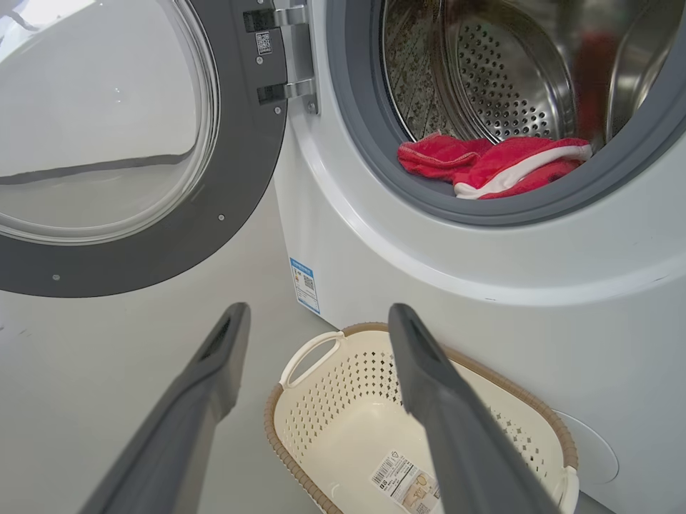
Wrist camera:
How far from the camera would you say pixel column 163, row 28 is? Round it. about 0.33 m
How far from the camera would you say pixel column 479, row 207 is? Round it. about 0.37 m
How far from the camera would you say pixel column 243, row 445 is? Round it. about 0.50 m
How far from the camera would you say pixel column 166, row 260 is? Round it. about 0.43 m
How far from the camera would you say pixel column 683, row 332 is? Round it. about 0.28 m
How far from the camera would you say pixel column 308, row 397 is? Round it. about 0.47 m
